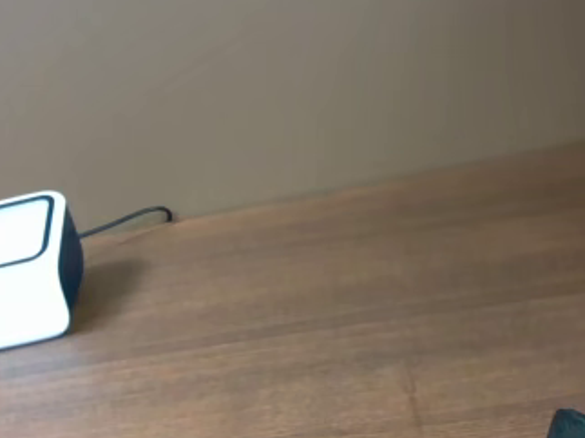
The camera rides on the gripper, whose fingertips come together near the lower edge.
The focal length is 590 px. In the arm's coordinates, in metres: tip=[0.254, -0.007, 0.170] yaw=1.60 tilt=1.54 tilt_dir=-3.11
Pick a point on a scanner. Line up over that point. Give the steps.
Scanner: at (15, 270)
Spot straight below the gripper: below the picture
Error right in the picture ≈ -0.226 m
Error up in the picture ≈ 0.328 m
Picture right, in the arm's axes = (cos(yaw), sin(yaw)) = (cos(1.60), sin(1.60)) = (-0.029, 1.000)
Picture up, in the arm's axes = (-sin(yaw), cos(yaw)) = (-1.000, -0.029)
Move = error right × picture right + error up × picture up = -0.226 × (-0.029, 1.000) + 0.328 × (-1.000, -0.029) = (-0.321, -0.236) m
New position = tip + move = (0.254, -0.007) + (-0.321, -0.236) = (-0.067, -0.243) m
Length of the move = √((-0.321)² + (-0.236)²) = 0.398 m
Lined up before the move (within 0.02 m)? 0.398 ≥ 0.02, so no
